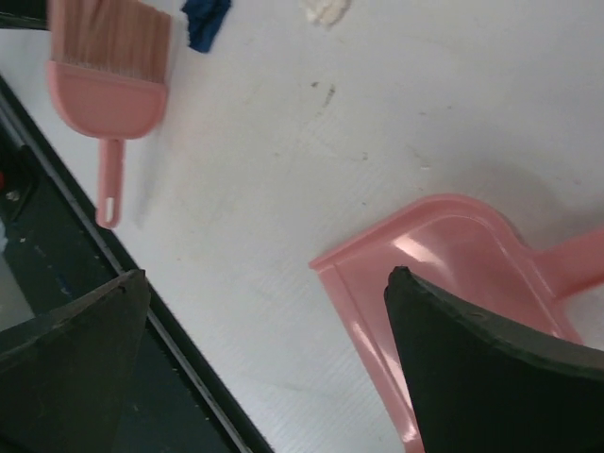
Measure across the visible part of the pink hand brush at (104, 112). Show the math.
True size ≈ 9.2 cm
Opposite edges: (58, 111), (163, 115)
Size in pixels = sqrt((163 - 58)^2 + (115 - 111)^2) = 105 px
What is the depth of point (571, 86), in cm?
23.0
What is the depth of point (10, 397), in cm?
7.0
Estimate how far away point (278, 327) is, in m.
0.32
